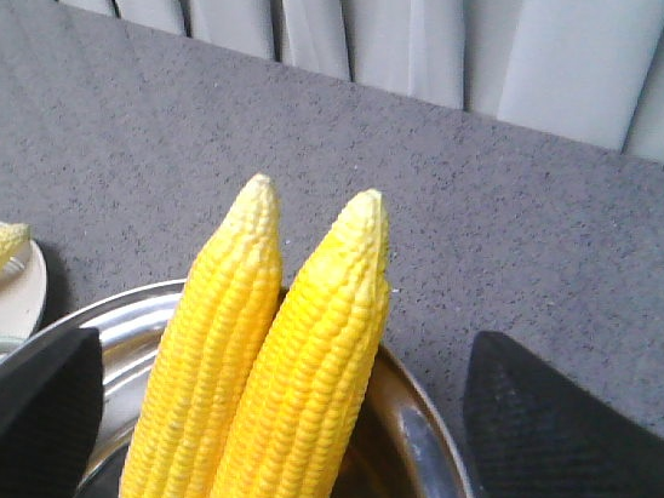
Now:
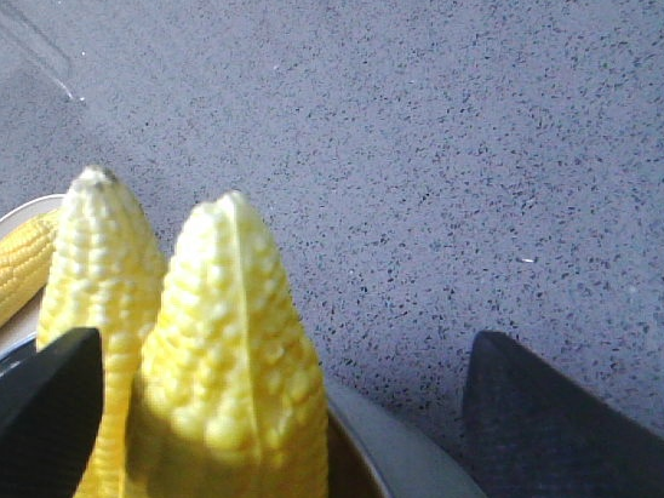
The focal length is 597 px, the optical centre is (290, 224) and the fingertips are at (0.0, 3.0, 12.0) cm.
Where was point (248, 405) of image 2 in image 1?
[373, 288]
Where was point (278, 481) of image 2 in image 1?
[376, 329]
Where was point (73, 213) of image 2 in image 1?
[255, 197]
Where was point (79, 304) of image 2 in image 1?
[246, 249]
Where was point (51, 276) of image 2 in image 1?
[223, 233]
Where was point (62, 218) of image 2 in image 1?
[243, 199]
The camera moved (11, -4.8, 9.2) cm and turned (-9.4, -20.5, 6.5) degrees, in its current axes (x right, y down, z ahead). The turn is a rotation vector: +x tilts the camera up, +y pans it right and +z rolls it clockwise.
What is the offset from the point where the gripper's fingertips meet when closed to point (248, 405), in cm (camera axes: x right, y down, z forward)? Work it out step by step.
Same point in image 1: (373, 288)
Lens distortion: small
With the camera's turn undone = (373, 288) rotated by (9.4, 20.5, -6.5) degrees = (614, 166)
Parallax in x = 614 - 248 = 366 px
Pixels from centre = 614 - 290 = 324 px
Depth = (focal length * move right - pixels from centre * move ahead) / parallax = (597 * 11 - 324 * 9.2) / 366 = (6567 - 2980.8) / 366 = 3586.2 / 366 = 9.8 cm
Right of the camera = (x - centre x) * depth / focal length = (248 - 290) * 9.8 / 597 = -0.7 cm
Down from the camera = (y - centre y) * depth / focal length = (405 - 224) * 9.8 / 597 = 3.0 cm
Offset = (right, down, depth) - fingertips = (-0.7, 3.0, 9.8) - (0.0, 3.0, 12.0) = (-0.7, 0.0, -2.2) cm
Between the fingers? yes
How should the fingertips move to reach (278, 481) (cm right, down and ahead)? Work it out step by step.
Same point in image 1: (376, 329)
Lens distortion: small
With the camera's turn undone = (376, 329) rotated by (9.4, 20.5, -6.5) degrees = (621, 211)
Parallax in x = 621 - 278 = 343 px
Pixels from centre = 621 - 290 = 331 px
Depth = (focal length * move right - pixels from centre * move ahead) / parallax = (597 * 11 - 331 * 9.2) / 343 = (6567 - 3045.2) / 343 = 3521.8 / 343 = 10.3 cm
Right of the camera = (x - centre x) * depth / focal length = (278 - 290) * 10.3 / 597 = -0.2 cm
Down from the camera = (y - centre y) * depth / focal length = (481 - 224) * 10.3 / 597 = 4.4 cm
Offset = (right, down, depth) - fingertips = (-0.2, 4.4, 10.3) - (0.0, 3.0, 12.0) = (-0.2, 1.4, -1.7) cm
Between the fingers? yes
